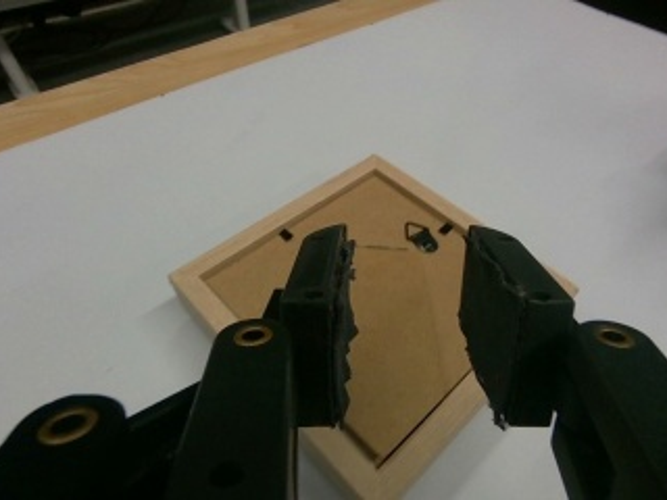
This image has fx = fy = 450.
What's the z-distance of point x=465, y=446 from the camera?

17.0 centimeters or so.

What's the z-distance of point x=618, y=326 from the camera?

7.1 centimeters or so.

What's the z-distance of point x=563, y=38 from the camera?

39.5 centimeters or so.

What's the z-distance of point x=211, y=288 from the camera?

18.6 centimeters or so.

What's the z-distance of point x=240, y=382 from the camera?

6.4 centimeters or so.

